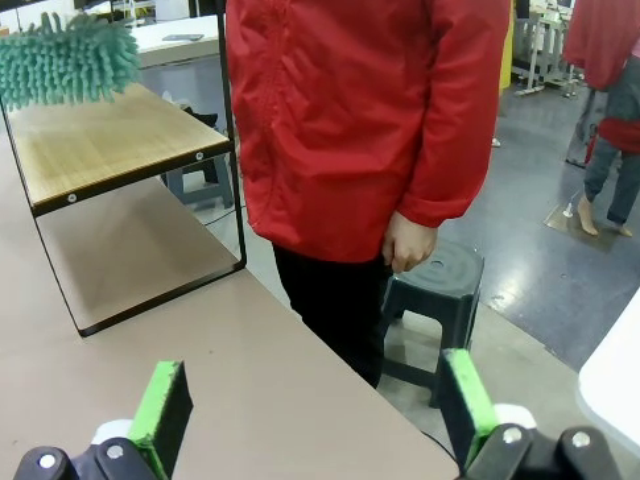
- Could you work out the distance between the red jacket at column 372, row 74 and the surface at column 564, row 25?
(A) 427.9 cm
(B) 713.5 cm
- (A) 427.9 cm
- whether the shelf at column 108, row 128 is farther from the viewer than the surface at column 523, row 136
(A) No
(B) Yes
- (A) No
- Depth to the red jacket at column 372, row 74, please.
(A) 51.2 cm
(B) 30.2 cm
- (A) 51.2 cm
- Need to know if the surface at column 564, row 25 is further from the camera than the surface at column 540, row 303.
(A) No
(B) Yes
- (B) Yes
- How far back is the surface at column 190, row 318 relative to the surface at column 48, row 431, as seen by the camera?
(A) 1.3 cm
(B) 6.2 cm
(C) 2.8 cm
(D) 13.3 cm
- (D) 13.3 cm
- What depth does the camera see the surface at column 539, row 343 at?
(A) 83.8 cm
(B) 161.0 cm
- (B) 161.0 cm
- I need to know if the surface at column 169, row 235 is closer than 28 cm to the camera.
(A) No
(B) Yes
- (A) No
